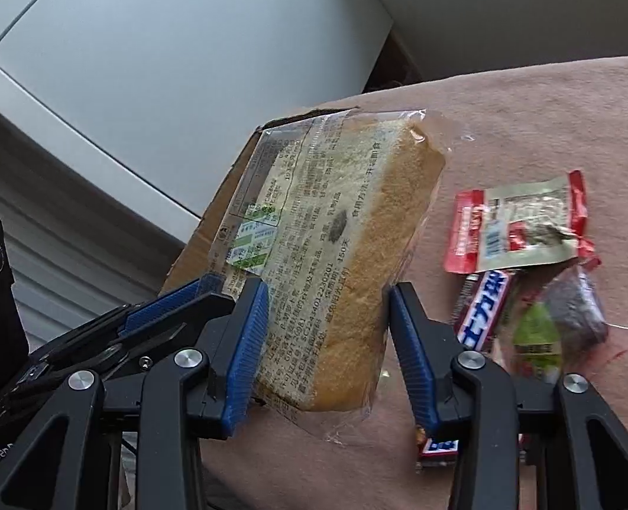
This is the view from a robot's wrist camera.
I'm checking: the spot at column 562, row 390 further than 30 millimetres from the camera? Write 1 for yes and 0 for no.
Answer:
1
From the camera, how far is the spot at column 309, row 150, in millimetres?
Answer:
The camera is 128 millimetres from the spot at column 309, row 150.
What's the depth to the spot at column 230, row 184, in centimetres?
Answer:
38.6 centimetres or so.
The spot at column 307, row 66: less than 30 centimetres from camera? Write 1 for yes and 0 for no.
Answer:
0
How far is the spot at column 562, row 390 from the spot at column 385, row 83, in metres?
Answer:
Looks like 0.867 metres.
